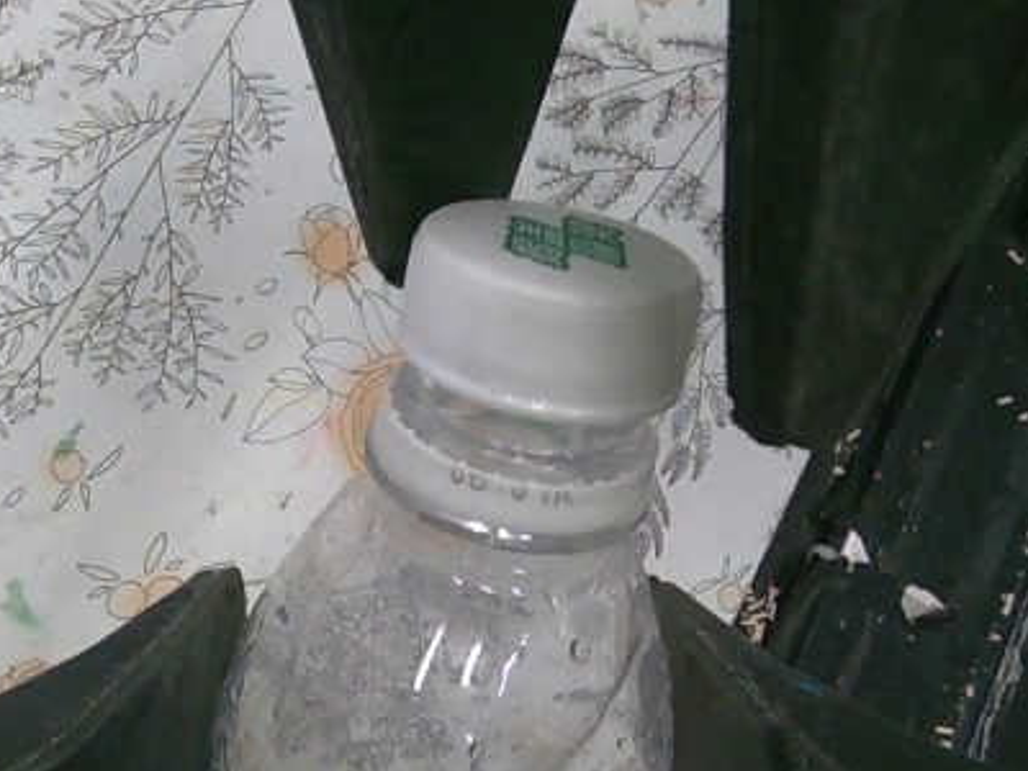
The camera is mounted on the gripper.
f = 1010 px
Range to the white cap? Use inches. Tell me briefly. Depth: 3.6 inches.
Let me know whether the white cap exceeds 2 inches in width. No
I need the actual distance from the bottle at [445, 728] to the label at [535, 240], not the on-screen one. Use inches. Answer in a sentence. I'd say 2.0 inches.
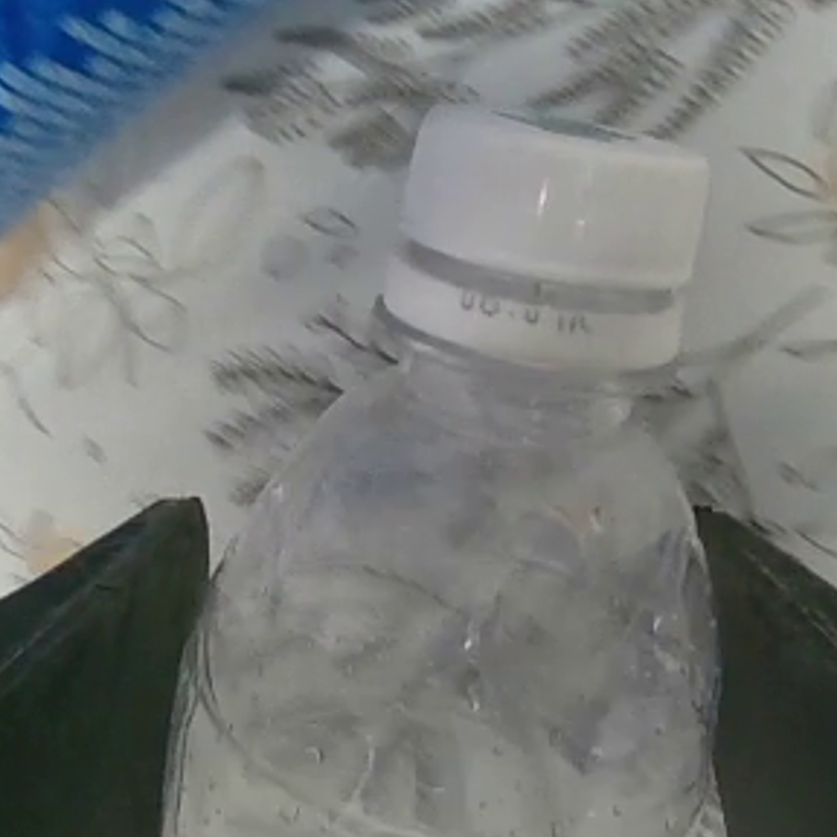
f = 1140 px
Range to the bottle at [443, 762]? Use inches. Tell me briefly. Depth: 4.9 inches.
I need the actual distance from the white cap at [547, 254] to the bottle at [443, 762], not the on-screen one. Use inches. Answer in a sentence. I'd say 2.2 inches.
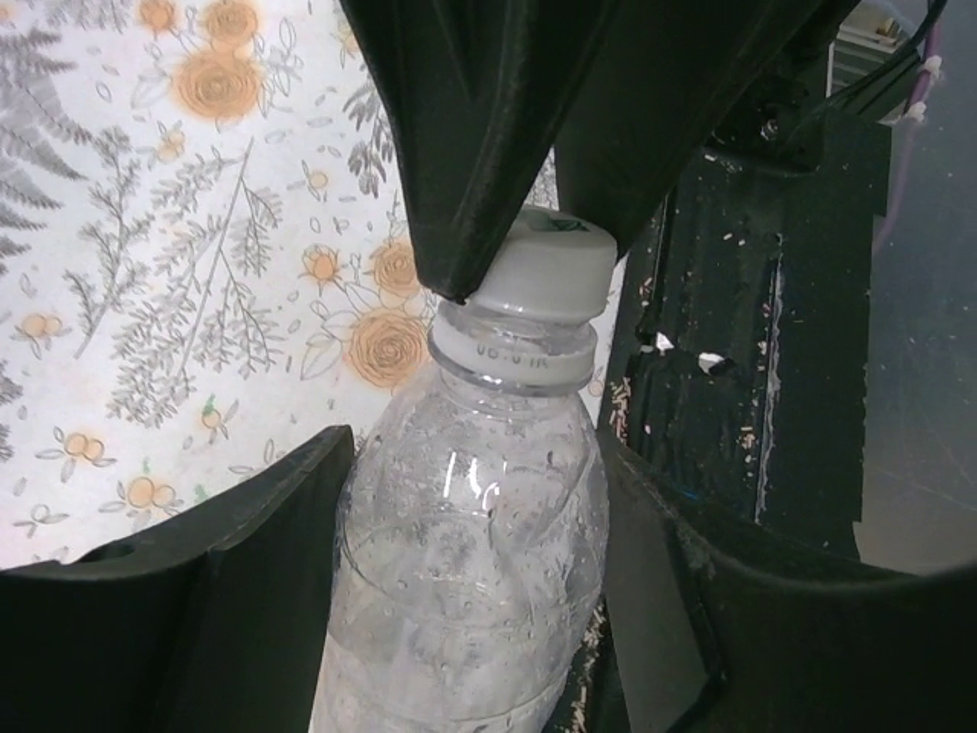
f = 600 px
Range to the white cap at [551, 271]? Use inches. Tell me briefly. Depth: 3.7 inches.
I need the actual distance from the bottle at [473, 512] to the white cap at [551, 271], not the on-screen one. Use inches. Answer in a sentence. I'd say 1.7 inches.
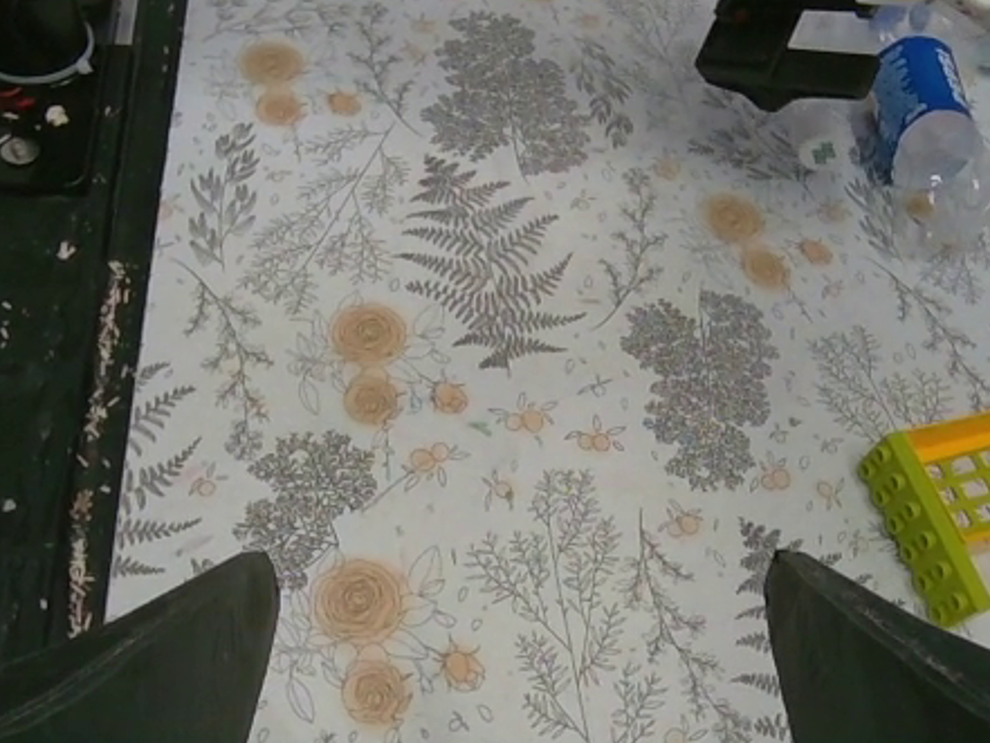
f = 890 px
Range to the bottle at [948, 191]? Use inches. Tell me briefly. Depth: 21.4 inches.
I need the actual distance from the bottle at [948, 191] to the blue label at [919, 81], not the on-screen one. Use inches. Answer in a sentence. I'd say 2.7 inches.
